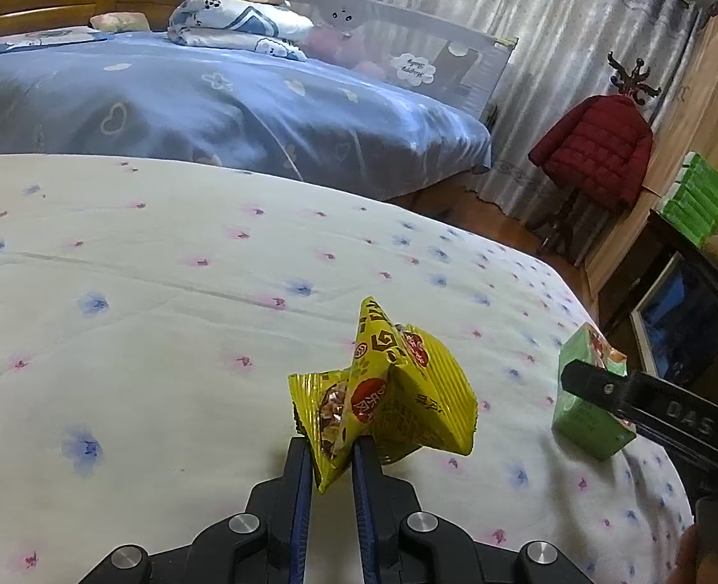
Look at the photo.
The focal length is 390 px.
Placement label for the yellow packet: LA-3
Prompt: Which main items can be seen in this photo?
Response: Yellow packet, gripper, green carton, patterned cloth, bed, jacket, coat stand, curtains

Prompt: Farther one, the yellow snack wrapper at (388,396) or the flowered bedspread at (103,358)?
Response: The flowered bedspread

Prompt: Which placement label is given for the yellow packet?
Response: LA-3

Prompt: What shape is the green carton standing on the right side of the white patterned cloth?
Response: Box-shaped, with rectangular sides

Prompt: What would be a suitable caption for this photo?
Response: A black gripper reaches a shiny packet on a patterned cloth in a bedroom.

